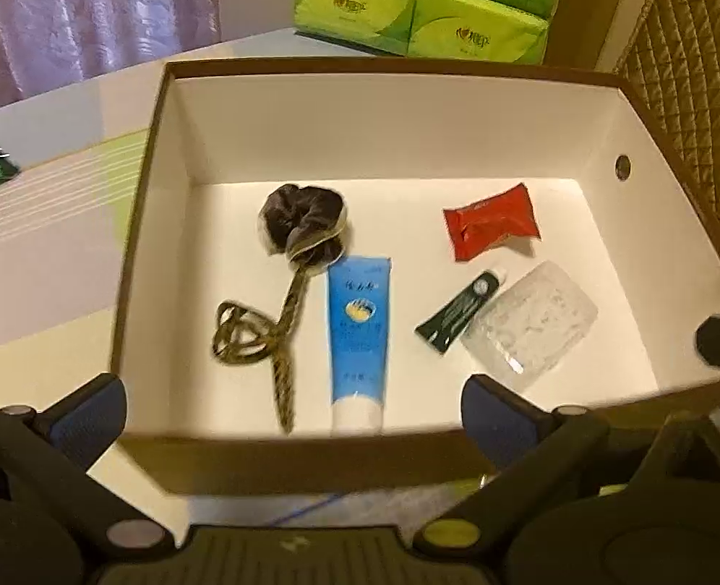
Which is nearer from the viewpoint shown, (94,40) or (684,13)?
(684,13)

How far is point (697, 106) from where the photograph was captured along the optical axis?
2.269 feet

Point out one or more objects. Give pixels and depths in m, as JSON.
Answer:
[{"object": "scrunchie", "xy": [304, 222], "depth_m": 0.339}]

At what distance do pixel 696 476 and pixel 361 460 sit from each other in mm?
155

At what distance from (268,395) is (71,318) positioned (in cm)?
14.5

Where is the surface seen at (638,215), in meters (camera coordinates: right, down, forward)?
(0.210, -0.053, 0.362)

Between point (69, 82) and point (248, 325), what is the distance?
125.3 cm

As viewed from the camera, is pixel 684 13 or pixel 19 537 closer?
pixel 19 537

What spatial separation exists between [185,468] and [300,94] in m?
0.244

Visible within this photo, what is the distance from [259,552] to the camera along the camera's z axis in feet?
0.192

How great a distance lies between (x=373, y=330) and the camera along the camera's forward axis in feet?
1.093

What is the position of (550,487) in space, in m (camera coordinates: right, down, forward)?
(0.029, 0.030, 0.075)

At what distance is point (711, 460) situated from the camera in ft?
0.253

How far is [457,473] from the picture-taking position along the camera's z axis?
270 mm

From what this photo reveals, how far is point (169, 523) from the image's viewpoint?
26.7 centimetres

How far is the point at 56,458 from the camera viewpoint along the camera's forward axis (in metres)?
0.074

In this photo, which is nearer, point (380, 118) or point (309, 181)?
point (380, 118)

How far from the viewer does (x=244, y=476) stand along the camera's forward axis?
0.232 metres
